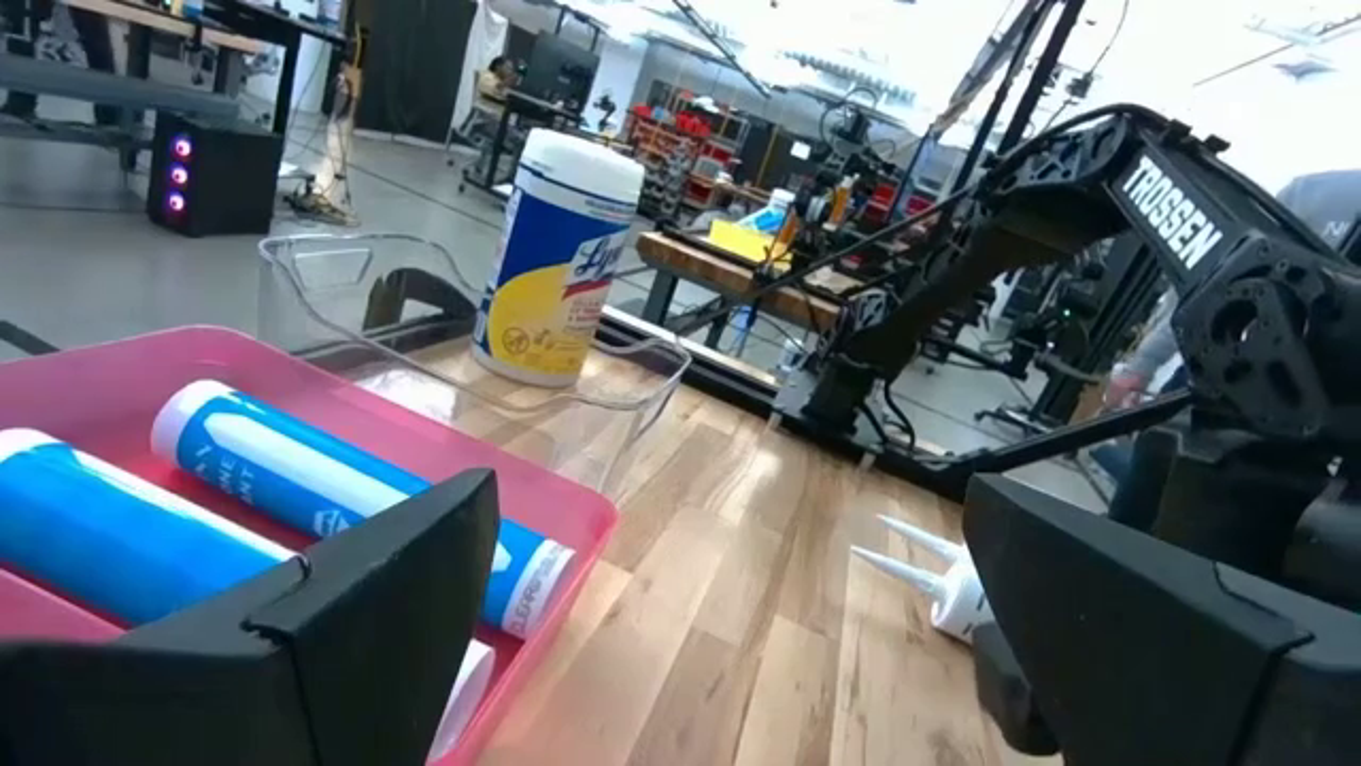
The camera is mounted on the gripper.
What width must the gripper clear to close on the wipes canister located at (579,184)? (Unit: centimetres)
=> 10.4 cm
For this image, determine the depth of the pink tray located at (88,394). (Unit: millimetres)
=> 319 mm
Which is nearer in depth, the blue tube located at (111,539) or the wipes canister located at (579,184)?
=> the blue tube
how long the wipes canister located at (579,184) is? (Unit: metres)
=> 0.226 m
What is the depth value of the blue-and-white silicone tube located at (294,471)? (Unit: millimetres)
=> 330 mm
